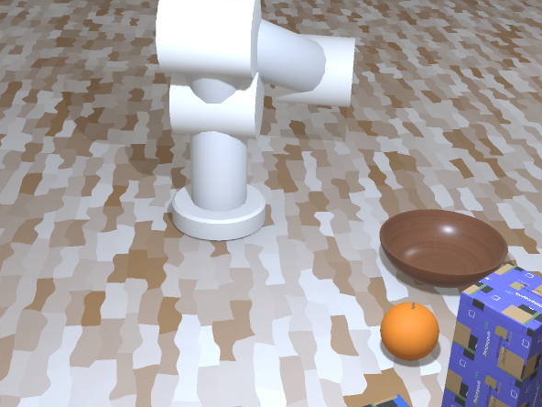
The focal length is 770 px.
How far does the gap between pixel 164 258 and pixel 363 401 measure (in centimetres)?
37.0

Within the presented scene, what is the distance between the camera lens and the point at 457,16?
2326mm

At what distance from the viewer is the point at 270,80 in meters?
1.074

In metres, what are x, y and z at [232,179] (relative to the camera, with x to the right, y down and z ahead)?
(-0.055, -0.034, 1.097)

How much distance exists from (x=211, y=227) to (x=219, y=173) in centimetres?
7.7

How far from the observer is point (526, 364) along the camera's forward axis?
0.639m

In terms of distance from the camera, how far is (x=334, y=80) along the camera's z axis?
3.735 feet

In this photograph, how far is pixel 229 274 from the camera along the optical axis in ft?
3.393

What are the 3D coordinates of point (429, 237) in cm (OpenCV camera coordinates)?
(22.9, 5.0, 110.5)

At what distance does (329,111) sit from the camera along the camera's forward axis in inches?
62.13

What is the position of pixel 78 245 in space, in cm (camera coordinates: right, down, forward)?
(-26.6, 5.8, 109.1)

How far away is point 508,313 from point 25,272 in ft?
2.121

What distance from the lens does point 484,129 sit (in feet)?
4.985

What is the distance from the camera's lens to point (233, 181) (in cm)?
110.0

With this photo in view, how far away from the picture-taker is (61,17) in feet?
6.955
